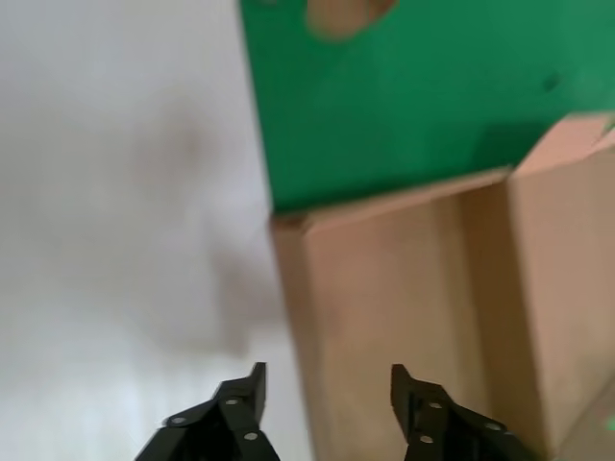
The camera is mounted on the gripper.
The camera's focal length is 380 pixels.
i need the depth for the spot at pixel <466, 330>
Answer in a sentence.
Its depth is about 31.5 cm.
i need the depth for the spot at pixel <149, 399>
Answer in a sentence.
Its depth is about 21.4 cm.
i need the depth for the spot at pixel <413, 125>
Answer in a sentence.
Its depth is about 29.4 cm.
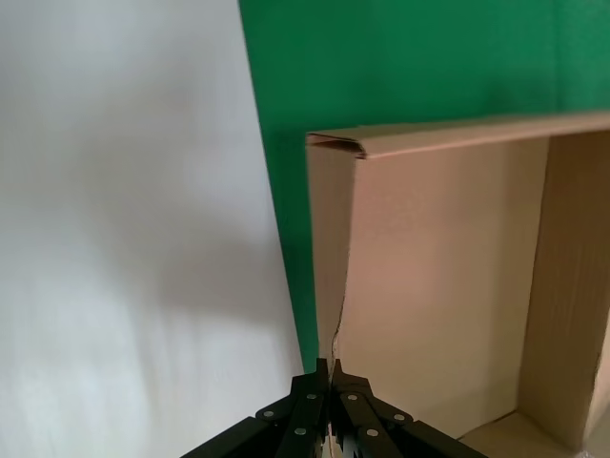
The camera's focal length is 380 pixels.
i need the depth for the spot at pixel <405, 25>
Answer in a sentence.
Its depth is about 27.8 cm.
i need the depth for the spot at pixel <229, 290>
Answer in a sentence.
Its depth is about 24.3 cm.
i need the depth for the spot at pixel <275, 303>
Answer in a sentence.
Its depth is about 25.7 cm.
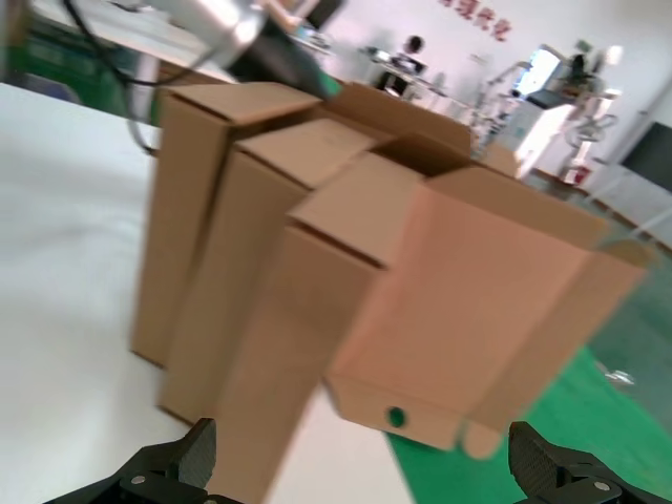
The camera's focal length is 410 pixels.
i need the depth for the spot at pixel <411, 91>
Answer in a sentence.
Its depth is about 563.5 cm.
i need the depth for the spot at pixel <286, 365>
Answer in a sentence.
Its depth is about 22.0 cm.
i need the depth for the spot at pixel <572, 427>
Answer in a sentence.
Its depth is about 58.3 cm.
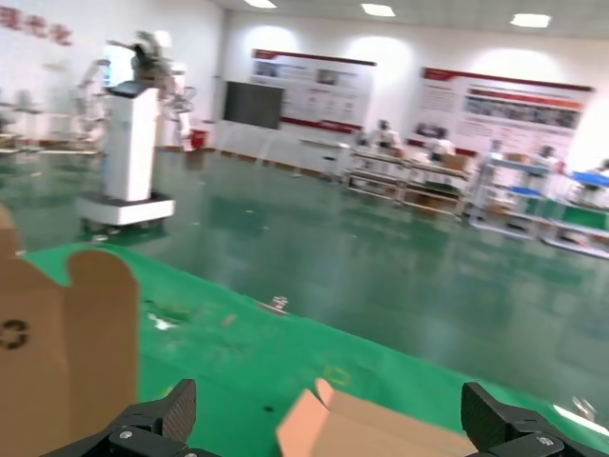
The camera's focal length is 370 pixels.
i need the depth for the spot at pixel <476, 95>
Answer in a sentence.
Its depth is about 542.2 cm.
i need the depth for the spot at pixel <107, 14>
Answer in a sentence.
Its depth is about 554.1 cm.
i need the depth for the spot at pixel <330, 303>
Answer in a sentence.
Its depth is about 243.2 cm.
